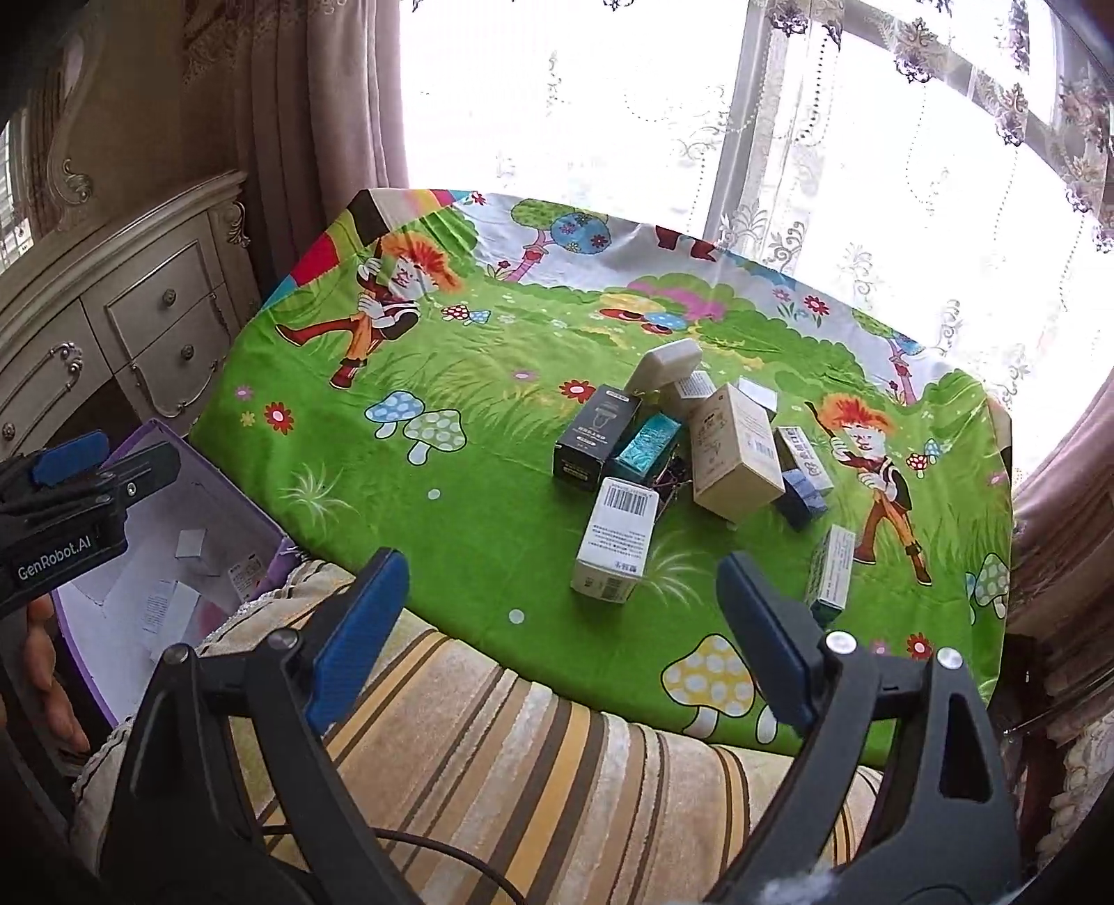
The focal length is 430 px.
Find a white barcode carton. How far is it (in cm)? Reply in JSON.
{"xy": [617, 540], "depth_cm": 25.4}
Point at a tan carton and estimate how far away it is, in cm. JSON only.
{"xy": [739, 453], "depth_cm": 27.8}
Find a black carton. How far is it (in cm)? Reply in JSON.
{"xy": [596, 439], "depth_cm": 31.5}
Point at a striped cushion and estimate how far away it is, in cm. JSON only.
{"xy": [523, 752], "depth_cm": 14.8}
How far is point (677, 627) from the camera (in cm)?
25.4
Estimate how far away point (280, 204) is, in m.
0.547
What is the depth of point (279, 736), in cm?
4.1
